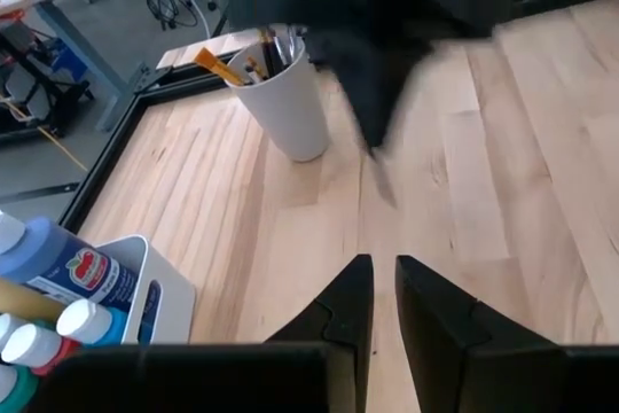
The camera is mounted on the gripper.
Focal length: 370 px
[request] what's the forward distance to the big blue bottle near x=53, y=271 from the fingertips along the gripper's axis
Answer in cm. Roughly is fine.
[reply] 14 cm along the approach axis.
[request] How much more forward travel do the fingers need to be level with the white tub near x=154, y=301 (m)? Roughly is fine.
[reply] Around 0.17 m to go.
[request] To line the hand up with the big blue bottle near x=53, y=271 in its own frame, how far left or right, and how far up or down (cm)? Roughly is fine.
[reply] It's 23 cm left and 8 cm down.
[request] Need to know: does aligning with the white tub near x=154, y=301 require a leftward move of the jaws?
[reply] yes
